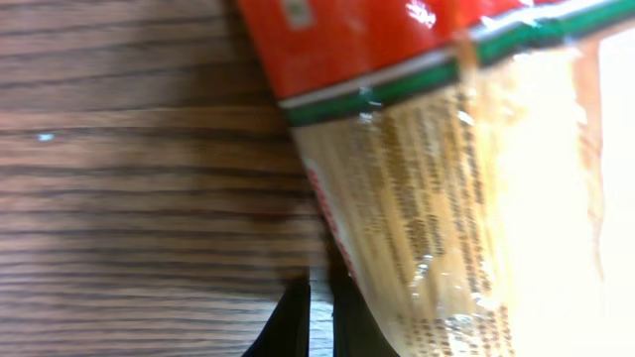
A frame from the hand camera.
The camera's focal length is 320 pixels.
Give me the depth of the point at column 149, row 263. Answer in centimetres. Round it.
Around 9cm.
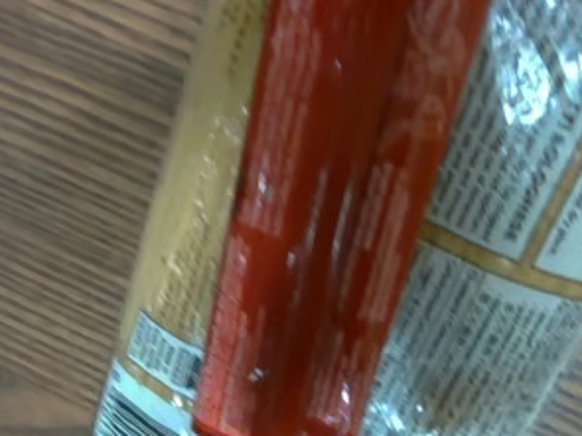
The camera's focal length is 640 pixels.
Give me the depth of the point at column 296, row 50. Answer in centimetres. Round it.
Around 9cm.
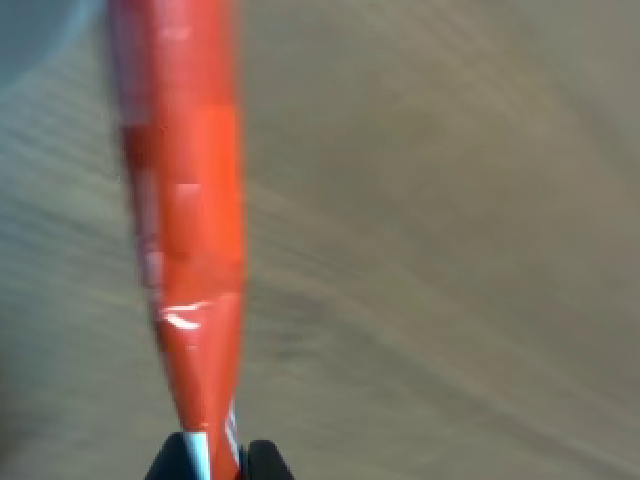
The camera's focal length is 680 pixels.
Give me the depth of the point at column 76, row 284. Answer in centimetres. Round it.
Around 15cm.
